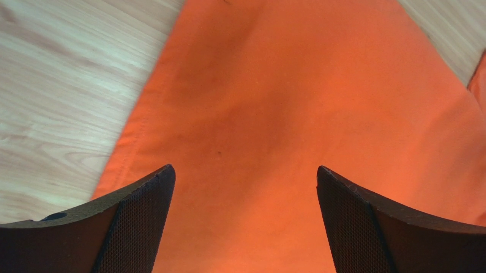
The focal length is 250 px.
The fingertips would draw even with the orange t-shirt at (296, 102) after a forward move of 12.0 cm.
The lateral correction needed for the orange t-shirt at (296, 102) is to the right.
